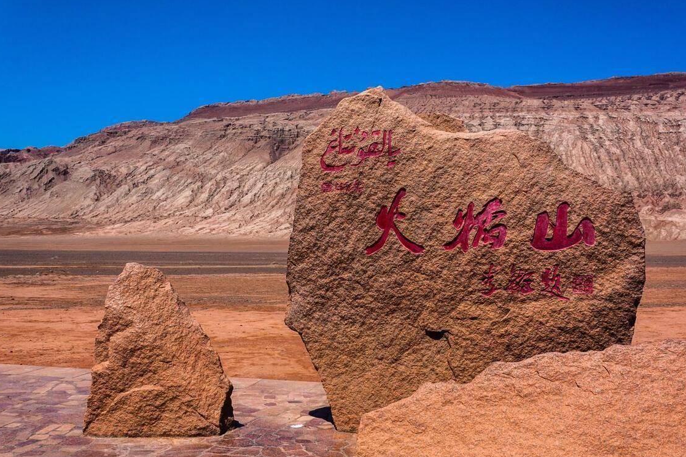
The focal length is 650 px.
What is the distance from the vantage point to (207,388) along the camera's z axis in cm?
544

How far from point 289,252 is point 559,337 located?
2.26 m

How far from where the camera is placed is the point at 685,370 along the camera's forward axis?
13.6 feet

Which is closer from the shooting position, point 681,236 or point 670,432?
point 670,432

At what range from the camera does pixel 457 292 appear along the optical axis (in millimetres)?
5014

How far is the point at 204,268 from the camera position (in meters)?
26.2

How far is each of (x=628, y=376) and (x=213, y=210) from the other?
57308 millimetres

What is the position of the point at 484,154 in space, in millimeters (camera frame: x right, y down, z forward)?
(1096, -570, 5062)

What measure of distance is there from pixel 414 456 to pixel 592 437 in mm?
1148

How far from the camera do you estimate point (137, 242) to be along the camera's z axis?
4861cm

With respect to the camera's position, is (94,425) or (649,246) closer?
(94,425)

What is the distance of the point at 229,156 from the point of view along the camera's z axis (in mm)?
70410

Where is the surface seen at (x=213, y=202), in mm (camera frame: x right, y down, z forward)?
(-12163, -2478, 61368)

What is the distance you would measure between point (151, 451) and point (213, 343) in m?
5.39

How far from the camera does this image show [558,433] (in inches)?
163

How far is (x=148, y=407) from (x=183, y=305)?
2.93ft

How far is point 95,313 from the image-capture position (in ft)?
44.7

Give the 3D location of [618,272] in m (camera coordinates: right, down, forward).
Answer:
(2.04, 0.33, 4.83)

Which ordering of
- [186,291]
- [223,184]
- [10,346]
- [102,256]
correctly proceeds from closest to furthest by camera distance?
[10,346], [186,291], [102,256], [223,184]

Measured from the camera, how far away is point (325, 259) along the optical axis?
5.33 m

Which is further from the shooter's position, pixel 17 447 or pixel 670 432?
pixel 17 447

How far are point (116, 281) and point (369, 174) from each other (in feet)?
7.73

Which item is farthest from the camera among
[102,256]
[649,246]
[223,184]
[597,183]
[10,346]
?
[223,184]
